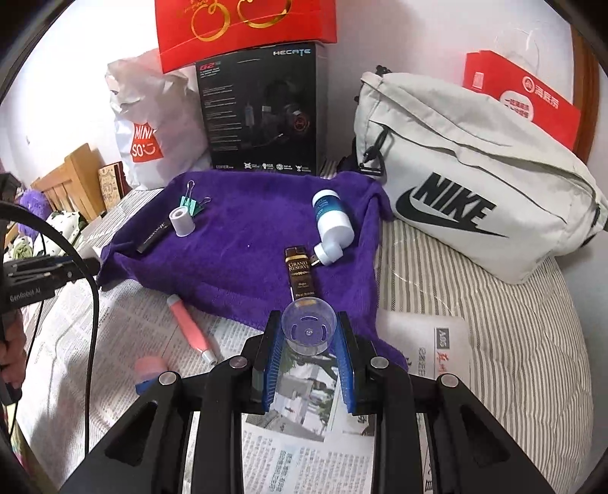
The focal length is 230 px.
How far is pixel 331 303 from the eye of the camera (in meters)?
0.212

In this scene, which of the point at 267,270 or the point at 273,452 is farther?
the point at 267,270

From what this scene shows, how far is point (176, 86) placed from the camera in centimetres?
29.3

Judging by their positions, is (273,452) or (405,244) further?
(405,244)

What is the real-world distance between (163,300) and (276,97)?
0.323 meters

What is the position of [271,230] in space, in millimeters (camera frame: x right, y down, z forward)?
(-45, -34, 286)

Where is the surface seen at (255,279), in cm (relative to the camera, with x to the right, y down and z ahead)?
(-5.4, 2.1, 23.4)

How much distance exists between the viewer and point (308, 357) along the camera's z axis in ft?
0.592

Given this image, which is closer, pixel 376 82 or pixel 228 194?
pixel 376 82

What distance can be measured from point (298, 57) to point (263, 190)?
213 mm

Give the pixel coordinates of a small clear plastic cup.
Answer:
(309, 329)

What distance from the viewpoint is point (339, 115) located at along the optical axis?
0.380 meters

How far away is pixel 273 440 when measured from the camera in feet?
0.432

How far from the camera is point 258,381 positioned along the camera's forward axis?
0.231 feet

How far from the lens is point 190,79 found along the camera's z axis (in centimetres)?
33.1

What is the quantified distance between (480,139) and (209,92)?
0.413 meters

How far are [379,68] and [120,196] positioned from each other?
858mm

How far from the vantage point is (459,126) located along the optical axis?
207mm
